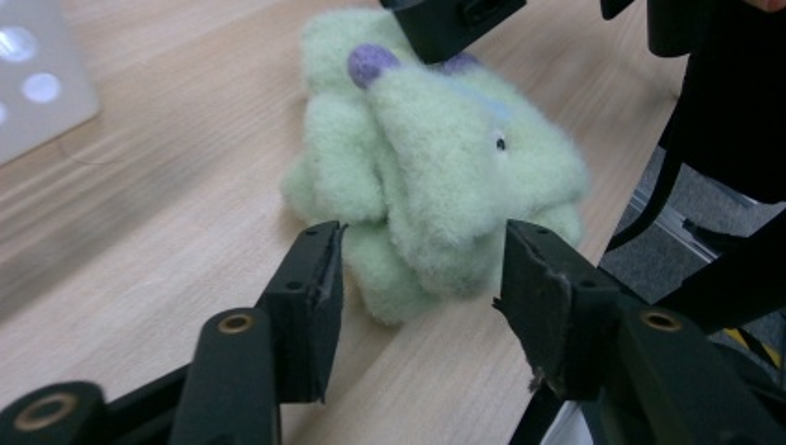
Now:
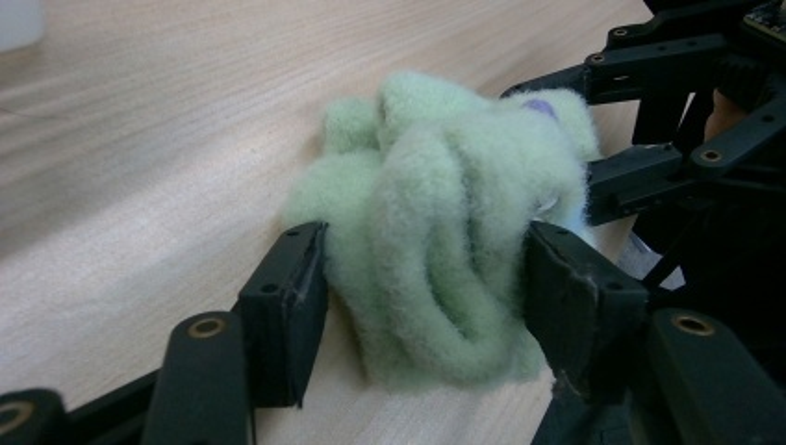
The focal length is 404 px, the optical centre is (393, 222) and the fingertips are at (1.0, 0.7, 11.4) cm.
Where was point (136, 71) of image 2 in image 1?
[164, 118]
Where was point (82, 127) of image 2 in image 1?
[132, 164]
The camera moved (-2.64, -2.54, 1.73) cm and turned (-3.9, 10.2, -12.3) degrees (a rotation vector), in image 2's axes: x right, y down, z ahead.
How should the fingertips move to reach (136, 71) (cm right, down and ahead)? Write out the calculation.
In image 1: (164, 118)
Lens distortion: small
With the camera's turn undone = (164, 118) rotated by (3.9, -10.2, 12.3) degrees = (86, 10)
Parallax in y = 10 − 71 = -61 px
Pixels from centre = 10 − 222 = -212 px
Depth = (focal length × move down − pixels from centre × move ahead) ÷ parallax = (404 × (-2.54) − (-212) × 1.73) ÷ (-61) = (-1026.16 − (-366.76)) ÷ (-61) = -659.4 ÷ (-61) = 10.8 cm
Right of the camera = (x − centre x) × depth ÷ focal length = (136 − 393) × 10.8 ÷ 404 = -6.9 cm
Down from the camera = (y − centre y) × depth ÷ focal length = (71 − 222) × 10.8 ÷ 404 = -4.0 cm
Offset = (right, down, depth) − fingertips = (-6.9, -4.0, 10.8) − (1.0, 0.7, 11.4) = (-7.9, -4.7, -0.6) cm
Is that point where the fingertips would close? no
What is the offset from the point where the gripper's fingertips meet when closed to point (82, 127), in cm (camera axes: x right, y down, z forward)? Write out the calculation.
In image 1: (132, 164)
Lens distortion: small
With the camera's turn undone = (132, 164) rotated by (3.9, -10.2, 12.3) degrees = (36, 53)
Parallax in y = 53 − 127 = -74 px
Pixels from centre = 53 − 222 = -169 px
Depth = (focal length × move down − pixels from centre × move ahead) ÷ parallax = (404 × (-2.54) − (-169) × 1.73) ÷ (-74) = (-1026.16 − (-292.37)) ÷ (-74) = -733.79 ÷ (-74) = 9.9 cm
Right of the camera = (x − centre x) × depth ÷ focal length = (82 − 393) × 9.9 ÷ 404 = -7.6 cm
Down from the camera = (y − centre y) × depth ÷ focal length = (127 − 222) × 9.9 ÷ 404 = -2.3 cm
Offset = (right, down, depth) − fingertips = (-7.6, -2.3, 9.9) − (1.0, 0.7, 11.4) = (-8.6, -3.0, -1.5) cm
Is that point where the fingertips would close? no
